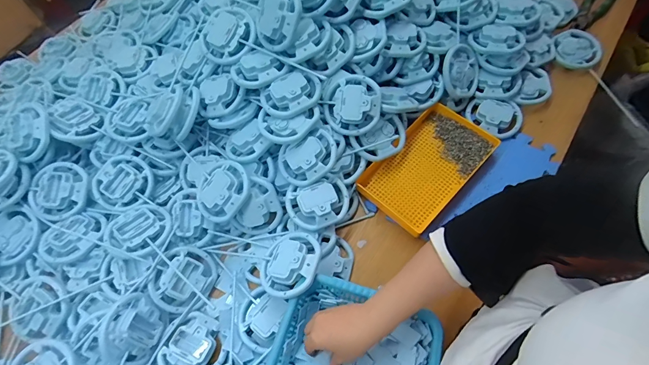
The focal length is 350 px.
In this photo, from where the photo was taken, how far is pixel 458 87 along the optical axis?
652 millimetres

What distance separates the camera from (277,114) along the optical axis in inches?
22.88

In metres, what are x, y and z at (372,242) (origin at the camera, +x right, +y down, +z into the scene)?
(0.087, 0.108, 0.621)

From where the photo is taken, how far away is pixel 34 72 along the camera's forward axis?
0.793 metres

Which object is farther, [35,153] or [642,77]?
[642,77]

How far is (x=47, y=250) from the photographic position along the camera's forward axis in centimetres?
57.5

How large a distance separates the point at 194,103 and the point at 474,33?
1.779 feet

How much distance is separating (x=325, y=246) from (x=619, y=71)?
94.0cm

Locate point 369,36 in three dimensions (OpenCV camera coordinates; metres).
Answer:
(0.080, -0.258, 0.611)

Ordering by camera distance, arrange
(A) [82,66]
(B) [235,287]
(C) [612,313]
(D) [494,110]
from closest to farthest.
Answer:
(C) [612,313], (B) [235,287], (D) [494,110], (A) [82,66]

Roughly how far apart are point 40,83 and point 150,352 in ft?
2.118

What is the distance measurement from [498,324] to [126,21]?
94.1cm

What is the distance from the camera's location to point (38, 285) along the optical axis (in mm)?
551

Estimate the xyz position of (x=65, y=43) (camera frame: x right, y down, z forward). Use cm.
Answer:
(-63.8, -34.3, 85.3)

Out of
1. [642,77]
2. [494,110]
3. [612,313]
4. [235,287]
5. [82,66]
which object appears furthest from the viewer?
[642,77]

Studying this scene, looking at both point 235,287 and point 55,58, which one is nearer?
point 235,287

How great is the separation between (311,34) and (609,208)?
49.3 centimetres

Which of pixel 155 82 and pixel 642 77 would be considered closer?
pixel 155 82

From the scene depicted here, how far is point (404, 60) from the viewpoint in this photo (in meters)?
0.638

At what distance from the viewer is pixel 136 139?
652 mm

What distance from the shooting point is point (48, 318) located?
53.7 cm

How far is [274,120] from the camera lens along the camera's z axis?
0.584 meters

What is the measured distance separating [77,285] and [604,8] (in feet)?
3.632
